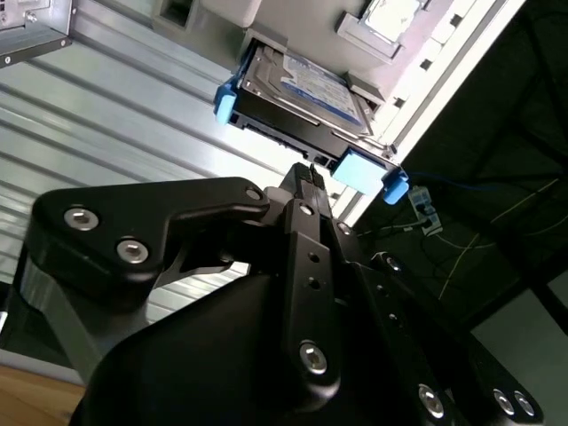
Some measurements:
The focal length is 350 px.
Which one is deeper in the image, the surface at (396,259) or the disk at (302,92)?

disk at (302,92)

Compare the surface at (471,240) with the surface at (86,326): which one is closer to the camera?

surface at (86,326)

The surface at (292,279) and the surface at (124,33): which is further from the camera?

surface at (124,33)

